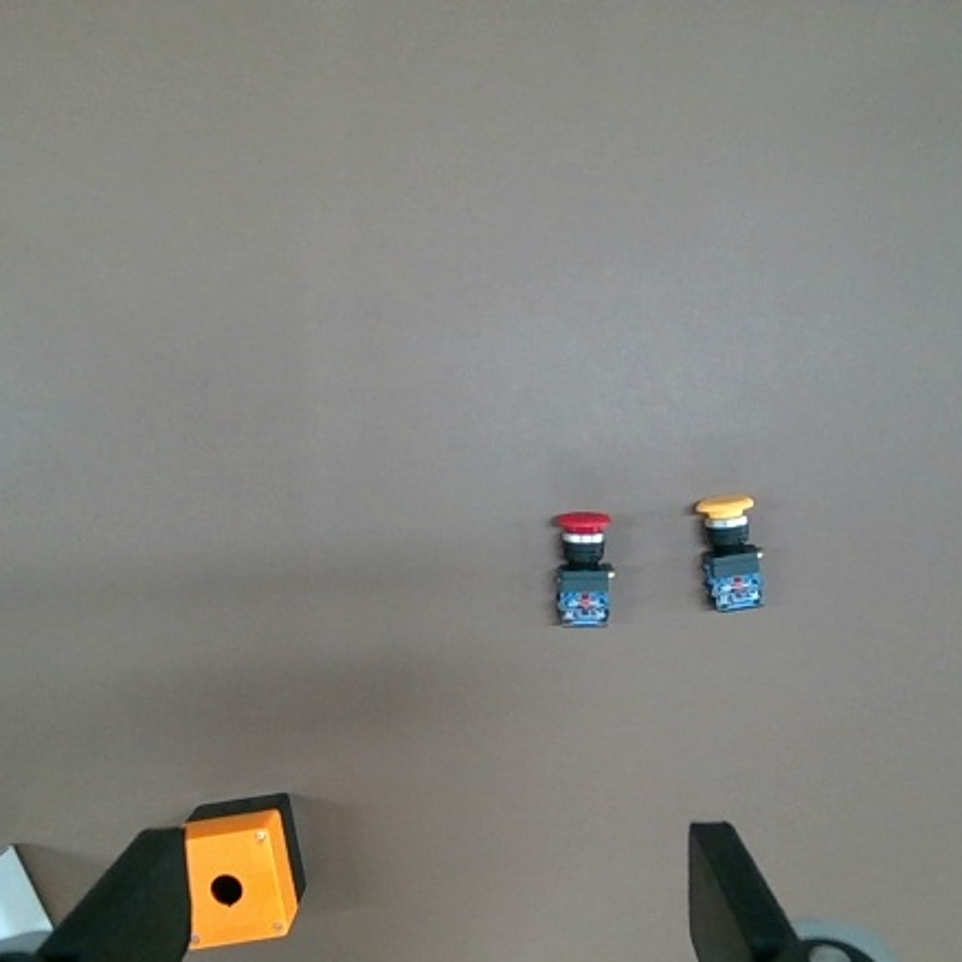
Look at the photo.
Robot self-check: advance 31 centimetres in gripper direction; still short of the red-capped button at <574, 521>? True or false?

true

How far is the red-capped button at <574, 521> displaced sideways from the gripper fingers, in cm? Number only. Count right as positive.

7.0

